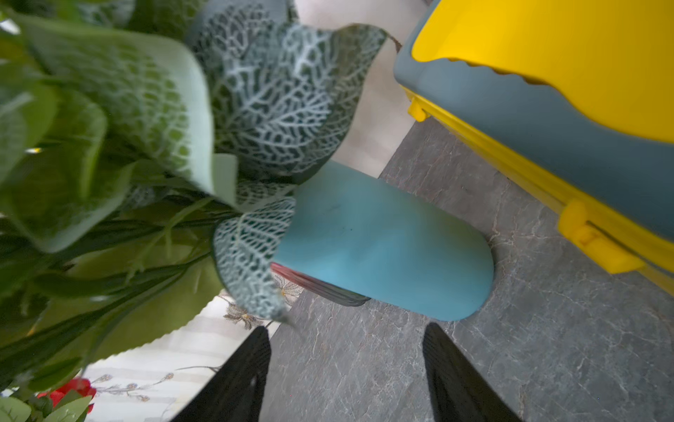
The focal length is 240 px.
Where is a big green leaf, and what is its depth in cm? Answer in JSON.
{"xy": [246, 238], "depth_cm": 10.0}
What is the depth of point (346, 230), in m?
0.150
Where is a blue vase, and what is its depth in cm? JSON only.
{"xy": [368, 239], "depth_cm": 15.7}
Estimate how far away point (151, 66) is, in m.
0.064
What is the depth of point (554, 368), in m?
0.173
